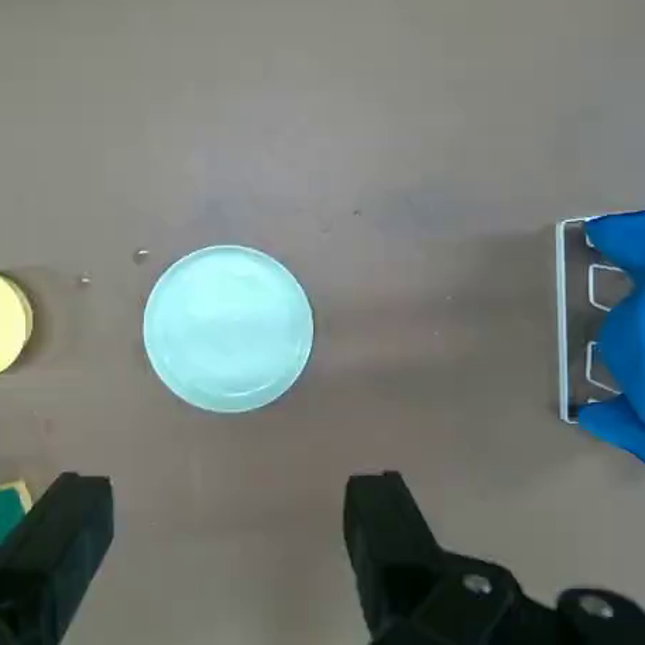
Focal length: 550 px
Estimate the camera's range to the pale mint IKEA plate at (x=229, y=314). 60.5cm from the camera.
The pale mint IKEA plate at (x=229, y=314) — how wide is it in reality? Around 18.3cm, I'd say.
